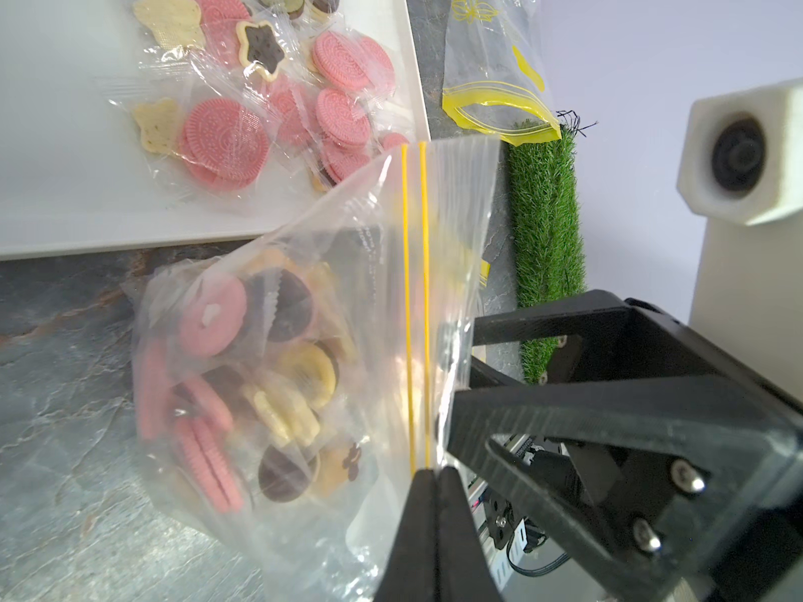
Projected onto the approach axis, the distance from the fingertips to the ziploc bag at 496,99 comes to 14 inches.
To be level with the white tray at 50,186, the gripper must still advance 4 inches.
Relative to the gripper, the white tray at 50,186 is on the left.
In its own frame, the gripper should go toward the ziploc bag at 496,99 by 3 inches right and 4 inches up.
